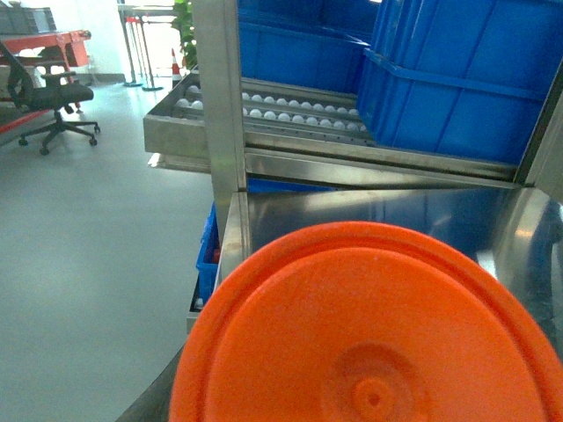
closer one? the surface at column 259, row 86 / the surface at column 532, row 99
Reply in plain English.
Comparing how far the surface at column 259, row 86 and the surface at column 532, row 99 are from the camera, the nearer is the surface at column 532, row 99.
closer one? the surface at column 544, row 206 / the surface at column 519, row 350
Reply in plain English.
Comparing how far the surface at column 544, row 206 and the surface at column 519, row 350 are from the camera, the nearer is the surface at column 519, row 350.
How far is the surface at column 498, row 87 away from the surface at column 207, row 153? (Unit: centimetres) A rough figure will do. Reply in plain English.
The 3D distance between the surface at column 498, row 87 and the surface at column 207, row 153 comes to 59 centimetres.
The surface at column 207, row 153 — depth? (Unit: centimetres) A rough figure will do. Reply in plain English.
In camera coordinates, the surface at column 207, row 153 has a depth of 69 centimetres.
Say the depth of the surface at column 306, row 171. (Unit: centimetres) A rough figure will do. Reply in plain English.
The surface at column 306, row 171 is at a depth of 69 centimetres.
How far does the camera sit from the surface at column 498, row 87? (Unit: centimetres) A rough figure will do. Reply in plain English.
The z-distance from the camera to the surface at column 498, row 87 is 69 centimetres.
